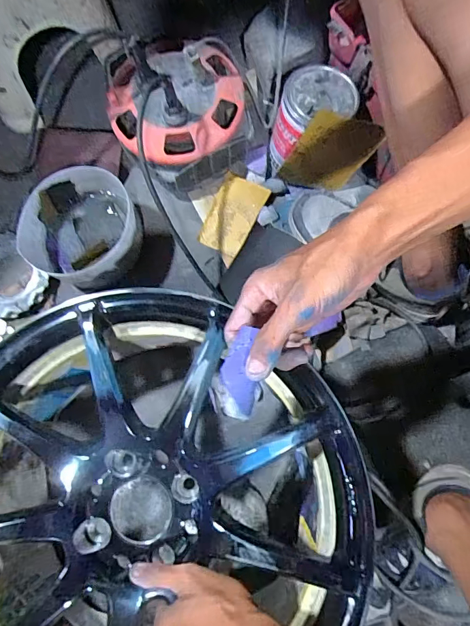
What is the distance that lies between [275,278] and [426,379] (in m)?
0.38

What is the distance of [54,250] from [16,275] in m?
0.07

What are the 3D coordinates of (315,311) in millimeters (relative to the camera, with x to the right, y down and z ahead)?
(57, -1, 285)

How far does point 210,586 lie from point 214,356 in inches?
7.76

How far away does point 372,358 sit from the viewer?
59.0 centimetres

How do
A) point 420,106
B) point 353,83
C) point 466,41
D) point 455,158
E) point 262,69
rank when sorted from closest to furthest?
1. point 455,158
2. point 466,41
3. point 420,106
4. point 353,83
5. point 262,69

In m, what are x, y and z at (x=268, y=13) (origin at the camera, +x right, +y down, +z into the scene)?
(0.047, -0.428, 0.581)

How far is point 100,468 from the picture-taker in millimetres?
405

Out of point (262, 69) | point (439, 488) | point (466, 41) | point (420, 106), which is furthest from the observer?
point (262, 69)

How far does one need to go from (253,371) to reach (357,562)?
20.8 cm

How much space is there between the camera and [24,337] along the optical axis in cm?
41.3

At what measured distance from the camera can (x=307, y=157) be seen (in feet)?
1.93

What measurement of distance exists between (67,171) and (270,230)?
0.30 meters

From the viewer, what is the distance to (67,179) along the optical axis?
56.5cm

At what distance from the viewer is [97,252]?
0.58 m

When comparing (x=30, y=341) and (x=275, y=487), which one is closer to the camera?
(x=30, y=341)

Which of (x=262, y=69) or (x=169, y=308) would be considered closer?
(x=169, y=308)

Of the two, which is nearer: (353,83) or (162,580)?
(162,580)

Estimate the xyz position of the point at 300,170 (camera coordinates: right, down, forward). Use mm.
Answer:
(99, -216, 615)

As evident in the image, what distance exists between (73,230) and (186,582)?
48.0cm

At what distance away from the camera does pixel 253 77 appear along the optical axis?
2.141 ft

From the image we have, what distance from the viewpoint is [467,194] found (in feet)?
0.94

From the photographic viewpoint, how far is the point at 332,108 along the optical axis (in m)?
0.54
